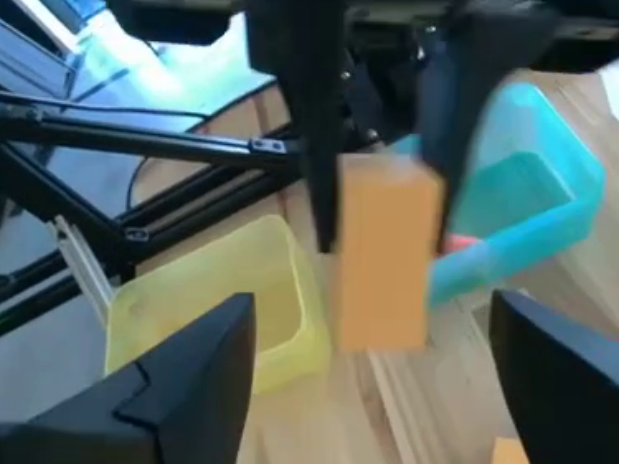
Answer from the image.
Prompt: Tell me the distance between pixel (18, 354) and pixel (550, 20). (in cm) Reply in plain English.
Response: 232.3 cm

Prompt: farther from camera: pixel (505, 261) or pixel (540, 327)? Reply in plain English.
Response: Pixel (505, 261) is further.

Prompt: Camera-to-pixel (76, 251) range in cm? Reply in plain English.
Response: It's 55.0 cm away.

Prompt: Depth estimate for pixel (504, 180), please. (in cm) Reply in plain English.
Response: Roughly 46.2 cm from the viewpoint.

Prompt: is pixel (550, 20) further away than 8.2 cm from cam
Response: Yes.

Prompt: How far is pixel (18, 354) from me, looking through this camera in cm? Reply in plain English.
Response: I'd say 208.5 cm.

